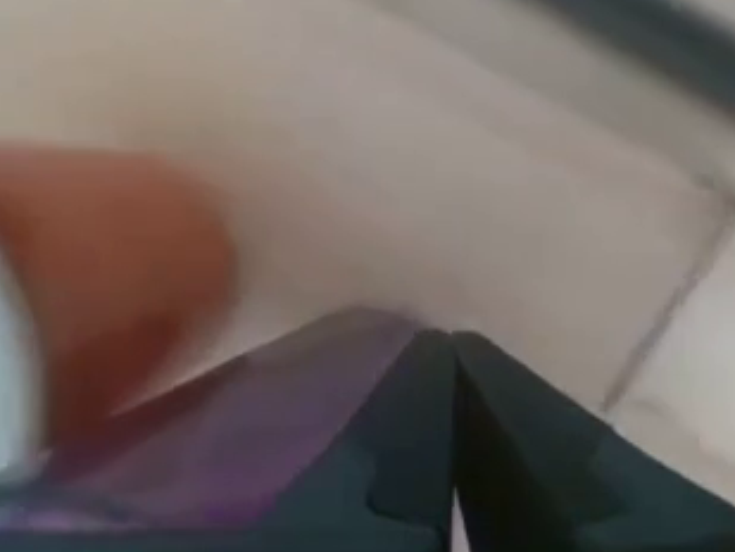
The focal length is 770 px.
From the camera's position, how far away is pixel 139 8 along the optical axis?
0.25 meters

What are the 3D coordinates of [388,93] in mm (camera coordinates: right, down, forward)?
(7, -56, 236)

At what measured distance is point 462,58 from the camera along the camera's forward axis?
0.23 metres

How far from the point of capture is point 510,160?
23.0 centimetres

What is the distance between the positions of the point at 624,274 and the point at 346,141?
94 mm

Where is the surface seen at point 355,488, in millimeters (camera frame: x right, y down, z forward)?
(-1, 18, 64)

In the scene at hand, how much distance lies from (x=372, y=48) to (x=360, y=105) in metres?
0.02

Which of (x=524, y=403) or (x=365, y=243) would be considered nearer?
(x=524, y=403)

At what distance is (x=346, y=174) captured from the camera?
0.799 ft

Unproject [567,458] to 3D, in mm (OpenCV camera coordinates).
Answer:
(18, 16, 70)

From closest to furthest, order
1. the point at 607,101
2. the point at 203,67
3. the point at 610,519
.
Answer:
1. the point at 610,519
2. the point at 607,101
3. the point at 203,67

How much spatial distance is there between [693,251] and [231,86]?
0.15 metres

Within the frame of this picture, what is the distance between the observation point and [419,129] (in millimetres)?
235

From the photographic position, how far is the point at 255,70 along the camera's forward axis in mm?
245

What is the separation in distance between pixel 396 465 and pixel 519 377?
2.7 centimetres

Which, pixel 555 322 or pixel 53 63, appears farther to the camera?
pixel 53 63

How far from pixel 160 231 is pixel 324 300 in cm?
6.3

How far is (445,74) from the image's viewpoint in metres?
0.23

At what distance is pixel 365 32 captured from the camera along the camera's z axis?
0.23 m

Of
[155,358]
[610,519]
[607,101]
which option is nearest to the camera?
[610,519]

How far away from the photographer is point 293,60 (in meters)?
0.24

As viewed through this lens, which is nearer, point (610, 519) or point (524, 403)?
point (610, 519)

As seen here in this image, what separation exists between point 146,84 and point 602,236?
0.510ft
